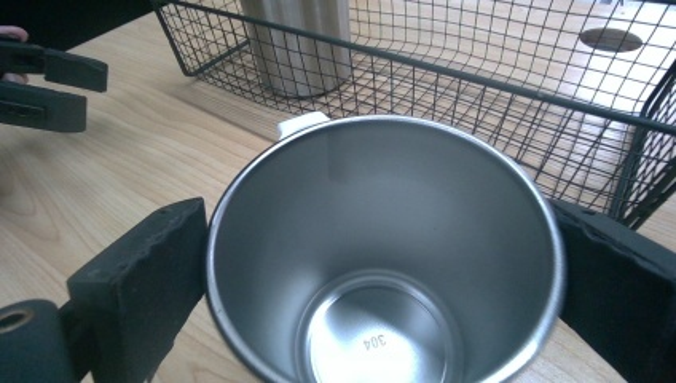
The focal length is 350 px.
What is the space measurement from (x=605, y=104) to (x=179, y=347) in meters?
0.335

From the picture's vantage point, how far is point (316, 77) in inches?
11.63

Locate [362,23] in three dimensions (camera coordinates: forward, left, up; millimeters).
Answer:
(403, -29, 196)

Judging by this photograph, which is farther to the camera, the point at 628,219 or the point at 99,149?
the point at 99,149

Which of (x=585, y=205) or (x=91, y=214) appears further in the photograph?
(x=91, y=214)

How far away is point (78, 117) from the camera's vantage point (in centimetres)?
21.2

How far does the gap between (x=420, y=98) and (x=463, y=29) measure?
139mm

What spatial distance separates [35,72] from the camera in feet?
0.826

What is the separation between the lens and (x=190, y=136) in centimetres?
29.0

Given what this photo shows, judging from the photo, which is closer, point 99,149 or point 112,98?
point 99,149

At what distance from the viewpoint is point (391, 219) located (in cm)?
10.9

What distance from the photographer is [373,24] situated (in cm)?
39.7

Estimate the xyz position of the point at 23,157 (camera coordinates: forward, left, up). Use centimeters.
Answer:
(29.4, 26.8, 2.9)

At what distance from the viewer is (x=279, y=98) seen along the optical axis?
0.316m

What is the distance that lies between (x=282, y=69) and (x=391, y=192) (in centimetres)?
21.9

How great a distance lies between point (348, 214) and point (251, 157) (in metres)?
0.173

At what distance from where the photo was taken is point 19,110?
195 millimetres
